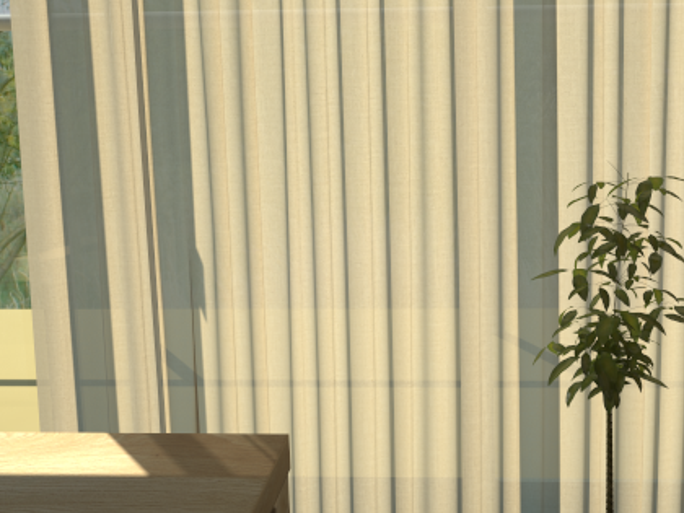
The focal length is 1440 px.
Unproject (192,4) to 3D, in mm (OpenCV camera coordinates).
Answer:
(-293, -498, 2848)

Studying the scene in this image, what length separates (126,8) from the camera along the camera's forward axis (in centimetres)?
287

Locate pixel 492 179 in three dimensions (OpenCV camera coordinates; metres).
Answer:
(0.30, -0.15, 2.85)

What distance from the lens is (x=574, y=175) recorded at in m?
2.83

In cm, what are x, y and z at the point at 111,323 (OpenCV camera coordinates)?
(-47, 14, 302)

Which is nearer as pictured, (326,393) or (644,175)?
(644,175)

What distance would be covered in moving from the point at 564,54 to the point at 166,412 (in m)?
1.11

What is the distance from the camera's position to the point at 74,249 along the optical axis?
3.02 m

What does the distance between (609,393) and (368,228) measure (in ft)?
2.75

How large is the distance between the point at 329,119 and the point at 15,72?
2.09 ft

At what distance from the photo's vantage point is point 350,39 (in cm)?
280

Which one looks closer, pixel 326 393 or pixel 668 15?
pixel 668 15

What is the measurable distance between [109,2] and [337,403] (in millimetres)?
935

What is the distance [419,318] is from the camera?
2946 mm

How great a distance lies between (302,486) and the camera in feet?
10.1

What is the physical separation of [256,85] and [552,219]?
644 millimetres

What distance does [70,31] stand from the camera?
9.48ft

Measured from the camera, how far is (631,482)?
116 inches

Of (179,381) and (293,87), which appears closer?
(293,87)

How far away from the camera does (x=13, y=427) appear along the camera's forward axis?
11.0 feet

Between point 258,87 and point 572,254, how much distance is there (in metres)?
0.71
